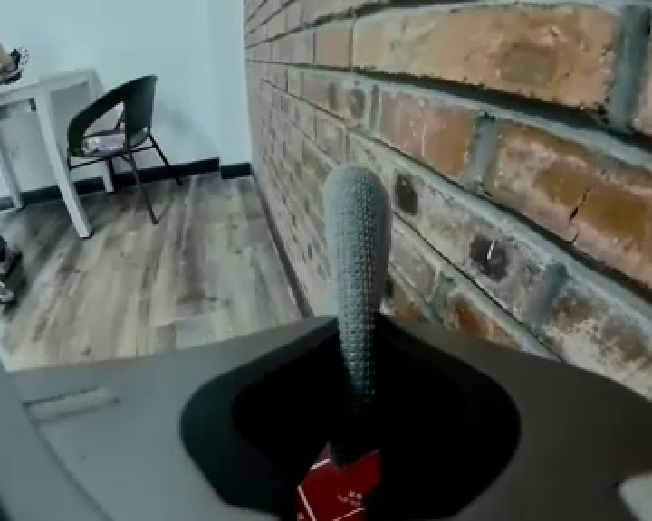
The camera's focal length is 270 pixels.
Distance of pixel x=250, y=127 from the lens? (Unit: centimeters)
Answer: 134.7 centimeters
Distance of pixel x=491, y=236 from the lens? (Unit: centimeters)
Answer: 14.1 centimeters
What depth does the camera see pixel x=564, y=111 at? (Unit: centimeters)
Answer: 7.6 centimeters
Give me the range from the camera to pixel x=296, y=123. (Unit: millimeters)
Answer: 471 millimeters
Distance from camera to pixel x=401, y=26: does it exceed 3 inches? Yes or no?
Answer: yes
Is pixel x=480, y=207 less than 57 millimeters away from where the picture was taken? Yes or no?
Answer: no
